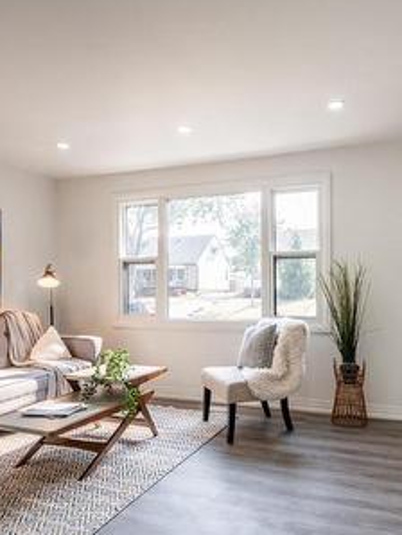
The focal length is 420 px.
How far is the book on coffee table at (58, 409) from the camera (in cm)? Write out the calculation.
Opposite edges: (23, 408), (86, 408)
True size ≈ 38.4 cm
Apparent size = 86 - 23 = 63 px
Depth = focal length × true size / apparent size = 420 × 38.4 / 63 = 256.0 cm
